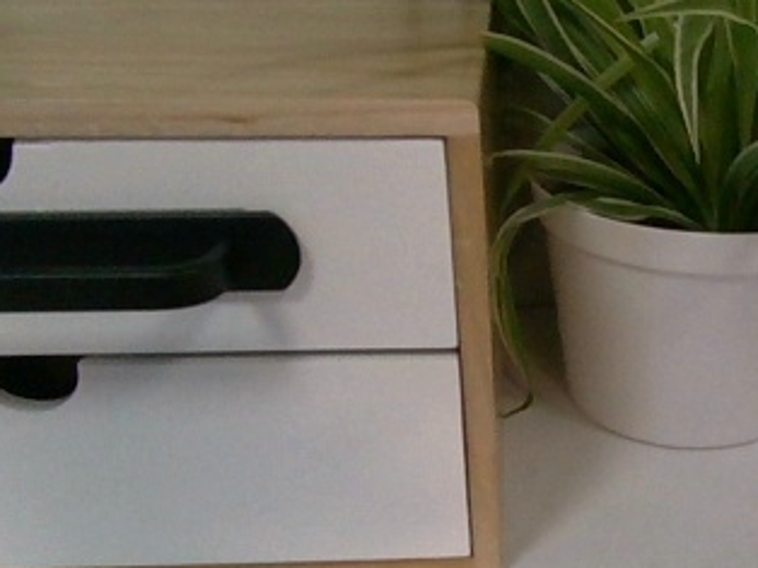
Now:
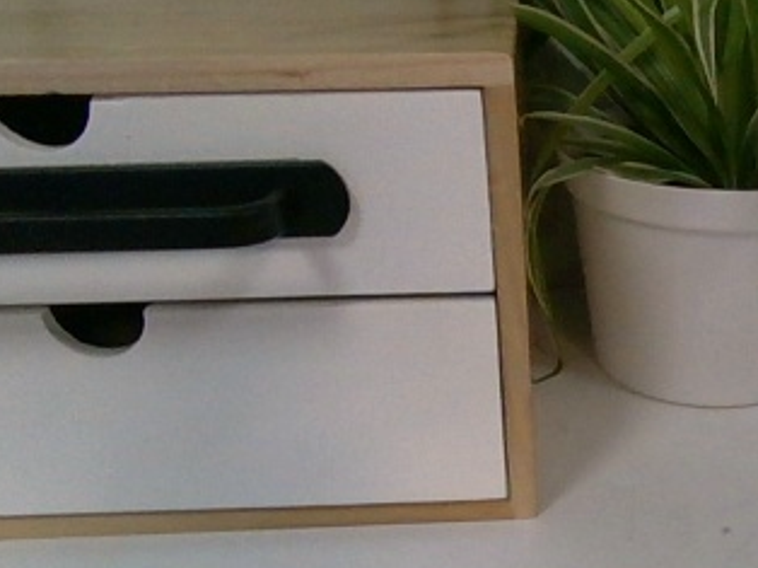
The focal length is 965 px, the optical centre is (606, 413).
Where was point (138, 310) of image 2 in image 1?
[72, 362]
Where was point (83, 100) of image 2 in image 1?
[5, 143]
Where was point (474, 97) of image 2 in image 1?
[436, 147]
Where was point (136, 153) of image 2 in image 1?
[65, 200]
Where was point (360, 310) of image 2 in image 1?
[313, 365]
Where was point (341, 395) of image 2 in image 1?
[293, 452]
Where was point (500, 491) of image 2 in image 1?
[463, 549]
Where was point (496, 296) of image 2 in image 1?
[459, 352]
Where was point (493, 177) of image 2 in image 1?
[457, 231]
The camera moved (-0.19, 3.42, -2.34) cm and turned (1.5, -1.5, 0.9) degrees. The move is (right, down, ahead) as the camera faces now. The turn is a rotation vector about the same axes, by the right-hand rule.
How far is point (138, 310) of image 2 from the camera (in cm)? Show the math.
Same point in image 1: (72, 362)
Lens distortion: small
With the camera's turn undone = (72, 362) rotated by (-1.5, 1.5, -0.9) degrees = (104, 396)
Disparity in y = 396 - 310 = 86 px
Pixels from centre = 396 - 413 = -17 px
Depth = (focal length · move down - pixels from centre · move ahead) / disparity = (965 · 3.42 - (-17) · (-2.34)) / 86 = (3300.3 - 39.78) / 86 = 3260.52 / 86 = 37.9 cm
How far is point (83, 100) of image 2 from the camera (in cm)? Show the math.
Same point in image 1: (5, 143)
Lens distortion: too large to triangulate
Estimated depth ≈ 34.4 cm
